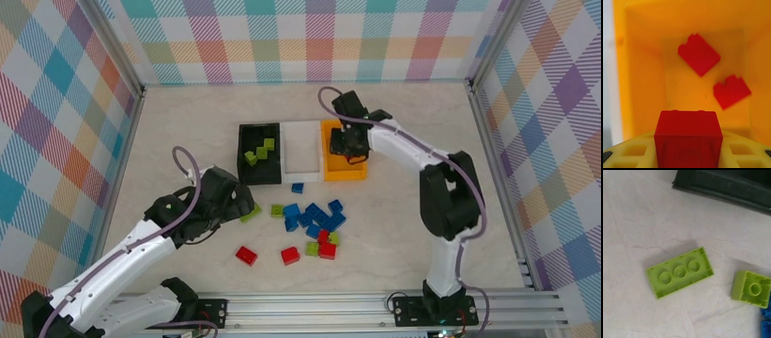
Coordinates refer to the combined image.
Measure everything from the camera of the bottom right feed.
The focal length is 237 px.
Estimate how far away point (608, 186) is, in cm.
24.1
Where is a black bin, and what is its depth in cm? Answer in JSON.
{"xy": [737, 184], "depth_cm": 22.3}
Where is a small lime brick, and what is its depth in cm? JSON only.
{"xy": [752, 288], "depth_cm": 24.5}
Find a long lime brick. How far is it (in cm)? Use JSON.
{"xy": [679, 272], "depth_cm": 23.9}
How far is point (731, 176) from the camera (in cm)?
21.9
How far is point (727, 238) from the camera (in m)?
0.262
